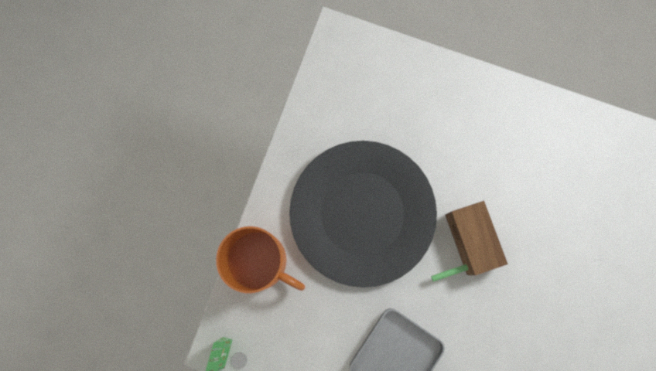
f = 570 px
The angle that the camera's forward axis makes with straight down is 8 degrees.
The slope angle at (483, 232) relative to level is 0 degrees.
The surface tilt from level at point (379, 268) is 15 degrees.
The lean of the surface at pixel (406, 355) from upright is 90 degrees.
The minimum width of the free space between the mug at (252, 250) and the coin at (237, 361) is 8.6 cm.
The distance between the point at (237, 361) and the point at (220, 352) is 3.8 cm.
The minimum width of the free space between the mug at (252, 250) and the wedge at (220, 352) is 7.1 cm.
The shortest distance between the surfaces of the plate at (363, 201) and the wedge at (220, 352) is 15.1 cm.
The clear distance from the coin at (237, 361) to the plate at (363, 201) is 15.3 cm.
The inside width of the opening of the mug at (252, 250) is 8.0 cm.
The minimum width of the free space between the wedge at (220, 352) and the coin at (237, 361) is 0.5 cm.
